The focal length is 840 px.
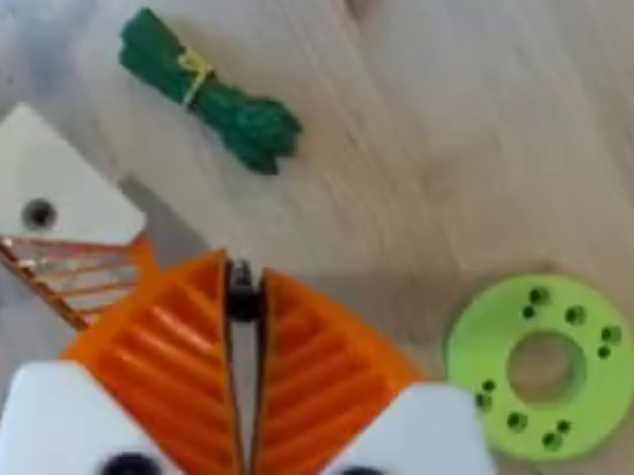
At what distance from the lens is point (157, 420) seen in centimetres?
15.7

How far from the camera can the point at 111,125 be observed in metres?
0.430

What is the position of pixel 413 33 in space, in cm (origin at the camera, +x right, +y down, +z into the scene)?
(4.8, -10.3, 44.3)

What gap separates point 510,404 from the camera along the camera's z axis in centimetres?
41.7

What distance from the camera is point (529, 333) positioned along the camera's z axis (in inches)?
16.54

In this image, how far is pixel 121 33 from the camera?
410mm

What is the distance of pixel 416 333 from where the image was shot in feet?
1.432

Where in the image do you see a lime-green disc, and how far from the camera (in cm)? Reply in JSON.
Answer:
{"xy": [542, 363], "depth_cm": 43.7}

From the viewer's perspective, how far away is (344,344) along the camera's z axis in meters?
0.179

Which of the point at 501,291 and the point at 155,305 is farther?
the point at 501,291

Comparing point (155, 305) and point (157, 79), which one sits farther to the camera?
point (157, 79)

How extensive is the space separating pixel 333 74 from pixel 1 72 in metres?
0.171

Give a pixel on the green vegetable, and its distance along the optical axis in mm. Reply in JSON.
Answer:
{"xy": [204, 86], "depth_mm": 412}

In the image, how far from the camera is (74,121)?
1.407ft

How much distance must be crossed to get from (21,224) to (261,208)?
0.636ft

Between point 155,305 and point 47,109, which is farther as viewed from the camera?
point 47,109

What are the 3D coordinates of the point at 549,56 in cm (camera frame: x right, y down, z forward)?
(11.6, -9.1, 44.8)

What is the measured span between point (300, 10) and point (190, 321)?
0.961 feet

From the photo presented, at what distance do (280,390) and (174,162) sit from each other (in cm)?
28.1
